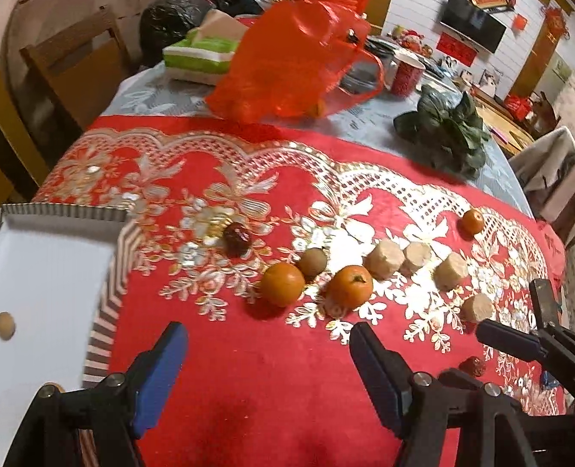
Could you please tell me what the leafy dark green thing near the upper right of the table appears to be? Leafy green vegetables
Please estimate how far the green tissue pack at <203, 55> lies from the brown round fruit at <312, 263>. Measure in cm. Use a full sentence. distance from the green tissue pack at <203, 55> to the brown round fruit at <312, 263> is roughly 37.4 centimeters
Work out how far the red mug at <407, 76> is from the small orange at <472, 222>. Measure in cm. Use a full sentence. The direct distance between the red mug at <407, 76> and the small orange at <472, 222> works out to 33.4 centimeters.
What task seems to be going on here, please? Picking up or sorting small fruits
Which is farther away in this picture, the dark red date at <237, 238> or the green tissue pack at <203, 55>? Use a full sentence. Of the dark red date at <237, 238> and the green tissue pack at <203, 55>, the more remote from the camera is the green tissue pack.
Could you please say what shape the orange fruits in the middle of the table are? Round
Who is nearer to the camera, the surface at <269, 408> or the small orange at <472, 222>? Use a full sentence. From the camera's viewpoint, the closer of the surface at <269, 408> and the small orange at <472, 222> is the surface at <269, 408>.
